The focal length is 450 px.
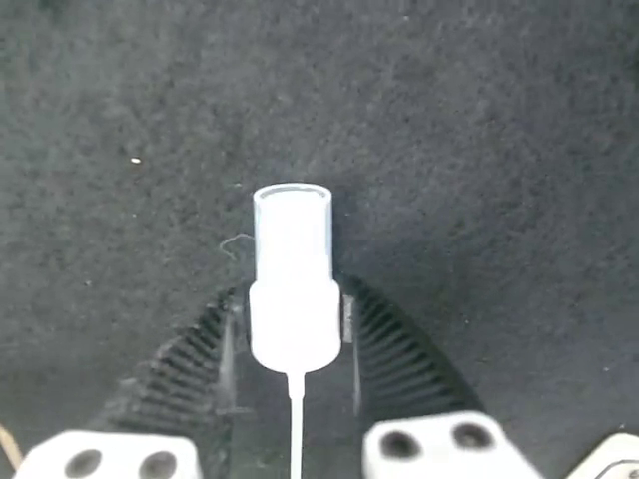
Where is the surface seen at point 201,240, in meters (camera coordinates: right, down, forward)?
(-0.030, 0.002, 0.119)

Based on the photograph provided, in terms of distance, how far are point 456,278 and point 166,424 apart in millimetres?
84

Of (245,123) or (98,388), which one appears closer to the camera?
(245,123)

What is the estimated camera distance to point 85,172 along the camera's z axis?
11.1 cm

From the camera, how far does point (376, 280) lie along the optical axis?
0.127 meters

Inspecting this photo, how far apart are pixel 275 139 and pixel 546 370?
111 mm

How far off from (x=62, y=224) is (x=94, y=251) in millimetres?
10

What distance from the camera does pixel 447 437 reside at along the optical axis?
7.8 centimetres

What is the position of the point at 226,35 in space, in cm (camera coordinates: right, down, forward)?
(-1.9, -4.3, 9.9)

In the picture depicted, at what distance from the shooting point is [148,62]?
0.101 meters

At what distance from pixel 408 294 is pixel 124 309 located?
0.081 meters

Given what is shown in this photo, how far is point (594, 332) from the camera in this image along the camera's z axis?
13.9cm

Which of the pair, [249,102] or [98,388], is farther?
[98,388]

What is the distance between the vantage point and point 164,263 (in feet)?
0.398

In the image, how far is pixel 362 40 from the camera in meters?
0.102

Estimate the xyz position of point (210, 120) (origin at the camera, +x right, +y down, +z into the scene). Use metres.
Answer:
(-0.024, -0.027, 0.106)

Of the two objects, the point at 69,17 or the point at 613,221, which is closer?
the point at 69,17

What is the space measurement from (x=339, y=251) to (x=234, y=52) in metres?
0.056

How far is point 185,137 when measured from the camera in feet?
0.353

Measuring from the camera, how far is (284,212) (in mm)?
108

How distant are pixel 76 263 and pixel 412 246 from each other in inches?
3.60
